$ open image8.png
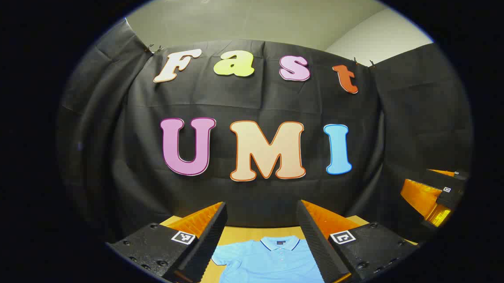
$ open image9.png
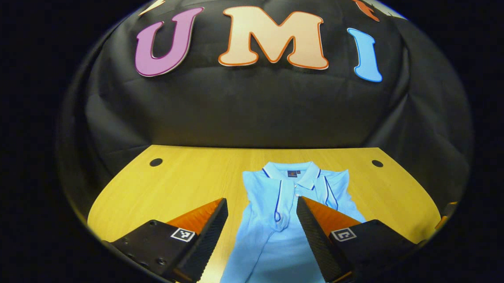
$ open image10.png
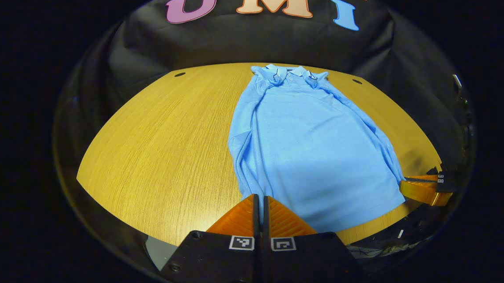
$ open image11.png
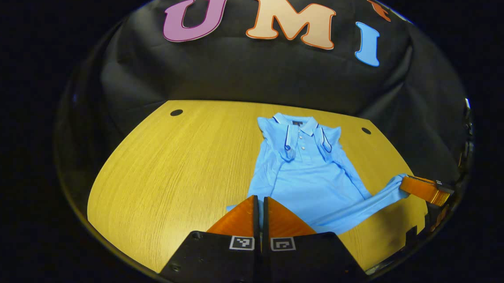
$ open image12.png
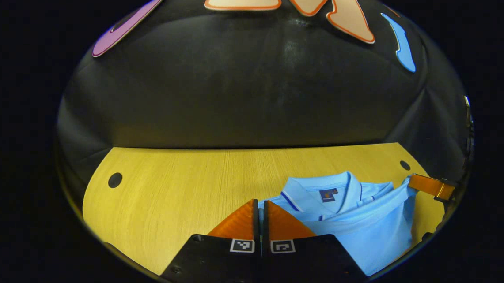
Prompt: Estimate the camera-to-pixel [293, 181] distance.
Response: 22.6 cm

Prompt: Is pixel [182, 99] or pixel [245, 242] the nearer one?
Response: pixel [245, 242]

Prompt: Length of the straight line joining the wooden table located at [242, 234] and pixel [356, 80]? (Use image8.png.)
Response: 122.4 cm

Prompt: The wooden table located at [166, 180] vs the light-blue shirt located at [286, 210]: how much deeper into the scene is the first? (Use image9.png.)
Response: 9.1 cm

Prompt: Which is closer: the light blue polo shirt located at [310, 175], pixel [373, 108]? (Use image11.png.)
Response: the light blue polo shirt located at [310, 175]

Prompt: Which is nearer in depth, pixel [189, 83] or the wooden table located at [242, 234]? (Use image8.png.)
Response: the wooden table located at [242, 234]

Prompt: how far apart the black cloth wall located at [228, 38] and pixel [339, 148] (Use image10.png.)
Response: 65.9 cm

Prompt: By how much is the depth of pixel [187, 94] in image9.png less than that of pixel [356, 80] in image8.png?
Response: 27.1 cm

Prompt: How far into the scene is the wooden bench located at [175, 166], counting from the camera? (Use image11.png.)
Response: 28.8 cm

